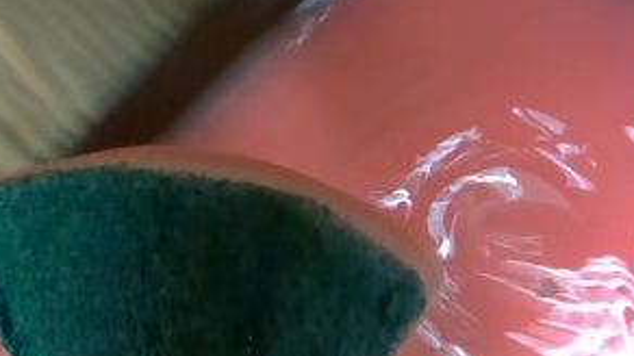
**More than 0.12 metres between the camera and point (480, 259)? Write 1 for yes and 0 for no.**
1

**nearer the camera? the dark green sponge at (185, 320) or point (276, 96)**
The nearer one is the dark green sponge at (185, 320).

**Estimate the camera's range to point (537, 61).**
About 0.152 metres from the camera.

**What's the front-to-back distance from point (242, 354) to point (470, 350), relative to the camera?**
That's about 0.083 metres.

